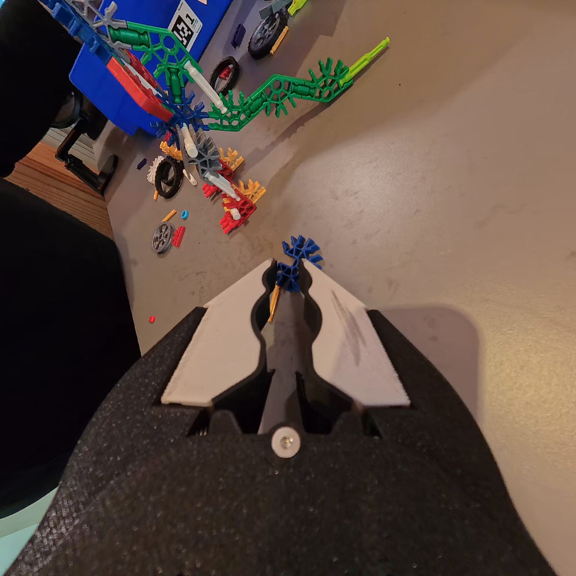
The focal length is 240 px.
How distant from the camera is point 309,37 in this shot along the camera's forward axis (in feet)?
0.706

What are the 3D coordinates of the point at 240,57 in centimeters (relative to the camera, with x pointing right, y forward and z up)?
(-5.4, 27.6, 26.4)

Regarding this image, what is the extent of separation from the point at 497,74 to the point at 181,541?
8.28 inches

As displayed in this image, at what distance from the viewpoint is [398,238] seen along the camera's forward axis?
0.432 ft

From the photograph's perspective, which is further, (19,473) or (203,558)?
(19,473)

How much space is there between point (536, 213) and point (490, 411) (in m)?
0.084

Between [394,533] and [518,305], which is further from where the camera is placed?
[518,305]

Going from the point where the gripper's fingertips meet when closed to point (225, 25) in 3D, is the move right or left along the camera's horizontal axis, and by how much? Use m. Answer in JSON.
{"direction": "left", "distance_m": 0.084}

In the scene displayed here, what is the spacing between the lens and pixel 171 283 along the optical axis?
250mm

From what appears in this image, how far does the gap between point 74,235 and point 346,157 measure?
32.8 centimetres

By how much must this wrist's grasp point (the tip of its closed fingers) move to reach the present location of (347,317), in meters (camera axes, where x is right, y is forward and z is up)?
(0.022, -0.060, -0.026)

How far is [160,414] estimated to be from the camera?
6.0 cm

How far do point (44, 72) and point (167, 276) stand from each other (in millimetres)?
358

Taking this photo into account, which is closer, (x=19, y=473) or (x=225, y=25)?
(x=19, y=473)

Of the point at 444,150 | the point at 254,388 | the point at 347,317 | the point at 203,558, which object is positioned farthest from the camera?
the point at 444,150

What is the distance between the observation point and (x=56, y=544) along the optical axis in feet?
0.135

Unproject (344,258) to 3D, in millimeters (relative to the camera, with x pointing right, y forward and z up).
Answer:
(34, 148, 18)

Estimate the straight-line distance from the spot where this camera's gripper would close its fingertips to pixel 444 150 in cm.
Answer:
10.4

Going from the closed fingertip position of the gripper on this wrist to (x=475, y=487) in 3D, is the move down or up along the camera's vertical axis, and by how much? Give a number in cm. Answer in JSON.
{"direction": "down", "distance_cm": 5.5}

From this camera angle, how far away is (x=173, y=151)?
0.900ft

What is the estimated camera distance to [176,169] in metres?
0.282

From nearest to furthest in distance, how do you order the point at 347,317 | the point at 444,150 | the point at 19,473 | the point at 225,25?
the point at 347,317
the point at 444,150
the point at 19,473
the point at 225,25

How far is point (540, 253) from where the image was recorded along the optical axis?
98 mm

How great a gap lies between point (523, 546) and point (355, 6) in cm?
30.7

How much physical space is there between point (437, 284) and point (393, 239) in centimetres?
3.3

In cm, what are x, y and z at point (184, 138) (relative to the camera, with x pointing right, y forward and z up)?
(-6.3, 14.6, 9.1)

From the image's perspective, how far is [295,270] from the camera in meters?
0.160
